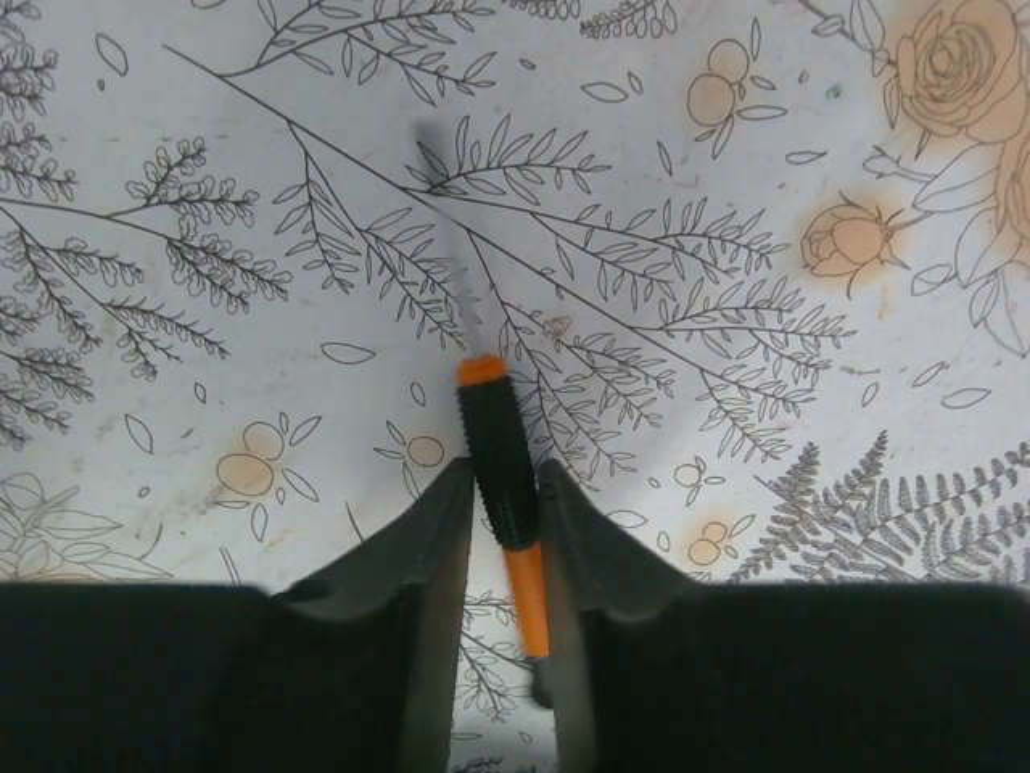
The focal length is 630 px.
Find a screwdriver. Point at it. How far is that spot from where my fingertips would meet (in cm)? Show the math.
Where the fingertips would meet: at (503, 473), depth: about 14.9 cm
Screwdriver: at (494, 434), depth: about 13.7 cm
Ahead = object depth - fingertip depth = 13.7 - 14.9 = -1.2 cm
Right of the fingertips: about -0.2 cm
Down from the fingertips: about -1.0 cm
Total distance = sqrt(ahead^2 + right^2 + down^2) = sqrt((-1.2)^2 + (-0.2)^2 + (-1.0)^2) = 1.6 cm
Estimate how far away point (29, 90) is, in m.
0.113
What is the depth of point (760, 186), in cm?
13.1
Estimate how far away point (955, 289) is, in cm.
14.4
